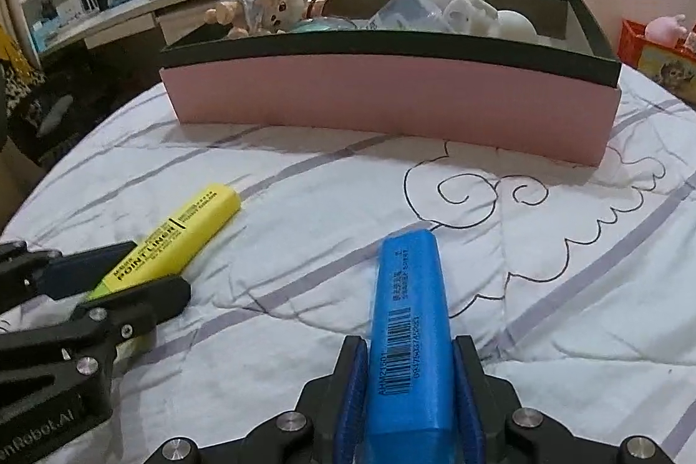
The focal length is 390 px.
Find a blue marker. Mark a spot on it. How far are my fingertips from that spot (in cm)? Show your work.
Where the fingertips would meet: at (408, 358), depth ≈ 12.9 cm
Blue marker: at (411, 364), depth ≈ 10.3 cm
Forward = object depth − fingertip depth = 10.3 − 12.9 = -2.6 cm
Right of the fingertips ≈ 0.1 cm
Down from the fingertips ≈ -0.6 cm
Distance = √(forward² + right² + down²) = √((-2.6)² + 0.1² + (-0.6)²) = 2.7 cm
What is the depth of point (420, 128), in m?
0.195
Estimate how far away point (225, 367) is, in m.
0.118
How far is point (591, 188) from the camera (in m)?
0.167
